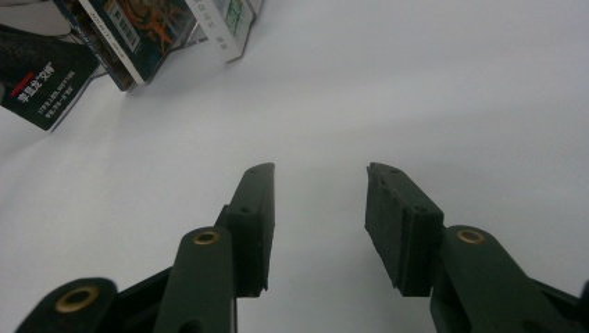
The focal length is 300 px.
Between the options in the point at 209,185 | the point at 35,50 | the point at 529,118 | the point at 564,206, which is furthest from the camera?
the point at 35,50

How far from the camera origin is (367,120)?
0.16 meters

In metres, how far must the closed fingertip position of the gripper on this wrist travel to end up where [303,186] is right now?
0.04

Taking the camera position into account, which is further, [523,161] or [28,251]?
[28,251]

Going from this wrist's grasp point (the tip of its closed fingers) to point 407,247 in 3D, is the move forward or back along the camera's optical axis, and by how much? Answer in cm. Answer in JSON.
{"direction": "back", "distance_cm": 4.0}

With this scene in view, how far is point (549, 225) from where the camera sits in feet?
0.34

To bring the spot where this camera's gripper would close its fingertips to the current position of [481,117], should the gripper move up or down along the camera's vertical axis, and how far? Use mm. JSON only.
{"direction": "up", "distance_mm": 29}

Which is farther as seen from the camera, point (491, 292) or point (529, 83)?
point (529, 83)

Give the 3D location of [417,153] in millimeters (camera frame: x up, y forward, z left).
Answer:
(6, 138, -56)

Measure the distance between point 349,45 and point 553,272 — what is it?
0.16 metres

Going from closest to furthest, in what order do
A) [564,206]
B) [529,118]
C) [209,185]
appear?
[564,206], [529,118], [209,185]

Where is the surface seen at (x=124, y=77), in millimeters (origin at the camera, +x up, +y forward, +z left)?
(82, 274, 155)

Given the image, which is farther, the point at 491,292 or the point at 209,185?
the point at 209,185

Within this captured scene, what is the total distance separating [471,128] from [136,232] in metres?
0.19

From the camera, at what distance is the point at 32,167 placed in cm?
27.9

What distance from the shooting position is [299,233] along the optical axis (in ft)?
0.45

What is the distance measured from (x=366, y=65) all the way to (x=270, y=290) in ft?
0.45

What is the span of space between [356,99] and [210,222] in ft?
0.35

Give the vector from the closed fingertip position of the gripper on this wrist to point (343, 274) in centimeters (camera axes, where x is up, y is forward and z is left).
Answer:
(-3.6, 0.9, -1.1)

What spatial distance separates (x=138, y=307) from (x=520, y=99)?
163 millimetres

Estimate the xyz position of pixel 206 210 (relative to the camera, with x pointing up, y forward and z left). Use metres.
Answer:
(-0.024, 0.168, 0.049)

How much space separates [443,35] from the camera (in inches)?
6.80

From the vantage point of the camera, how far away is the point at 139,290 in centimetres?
6.4

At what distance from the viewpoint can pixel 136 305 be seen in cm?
6.3

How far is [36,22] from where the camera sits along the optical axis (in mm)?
276

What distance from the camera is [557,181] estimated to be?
11.1 centimetres

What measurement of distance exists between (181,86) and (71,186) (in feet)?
0.38
